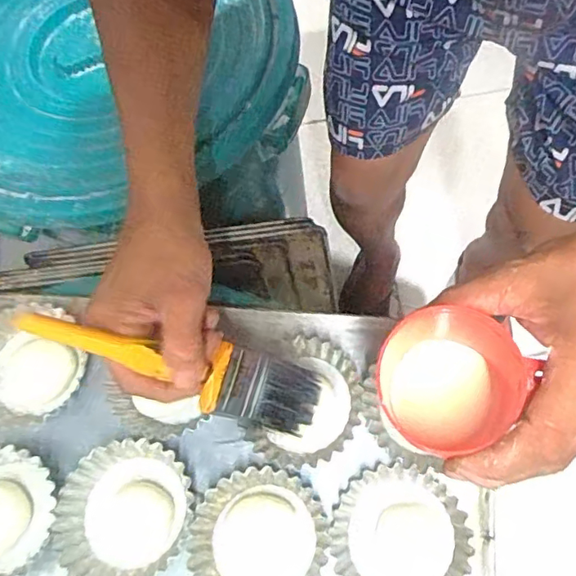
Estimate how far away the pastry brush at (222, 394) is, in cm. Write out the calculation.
Edges: (15, 325), (318, 400)
Physical size across the line of sight ≈ 20.3 cm
Size in pixels = √((318 - 15)² + (400 - 325)²) = 312 px
Focal length ≈ 530 px
Distance = focal length · physical size / size in pixels = 530 · 20.3 / 312 = 34.5 cm
